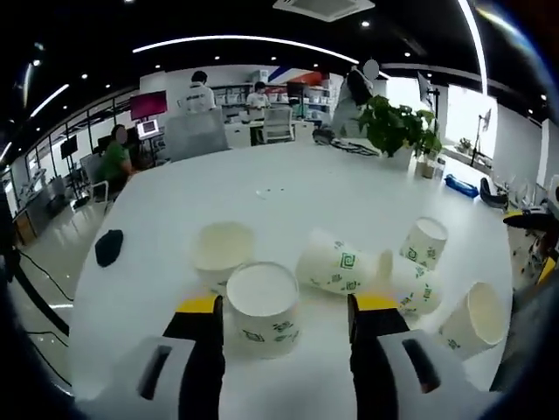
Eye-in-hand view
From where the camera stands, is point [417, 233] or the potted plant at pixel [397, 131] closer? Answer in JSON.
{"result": "point [417, 233]"}
